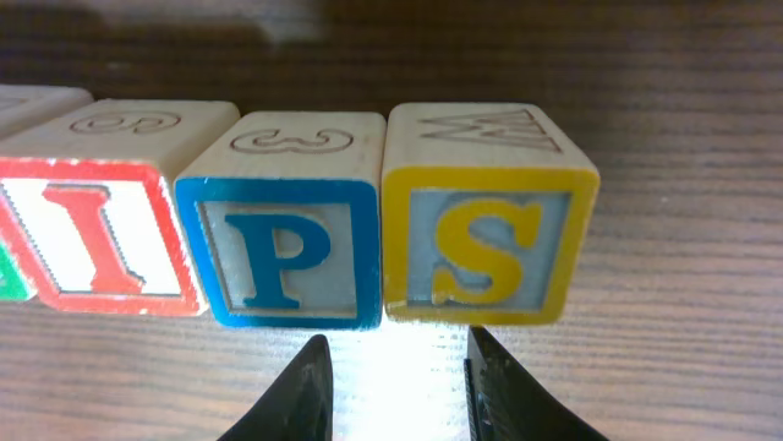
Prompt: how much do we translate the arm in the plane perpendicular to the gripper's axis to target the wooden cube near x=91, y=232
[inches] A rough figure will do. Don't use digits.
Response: left two inches, up two inches

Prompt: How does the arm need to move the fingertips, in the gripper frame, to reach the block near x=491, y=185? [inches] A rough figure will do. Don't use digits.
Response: right one inch, up two inches, back one inch

